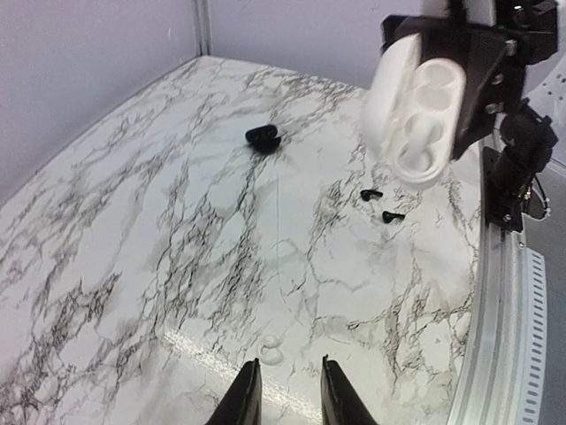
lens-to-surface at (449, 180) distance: 41.8 centimetres
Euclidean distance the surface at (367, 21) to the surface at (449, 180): 37.7 centimetres
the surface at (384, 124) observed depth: 10.3 centimetres
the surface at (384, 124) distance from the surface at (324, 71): 63.6 centimetres
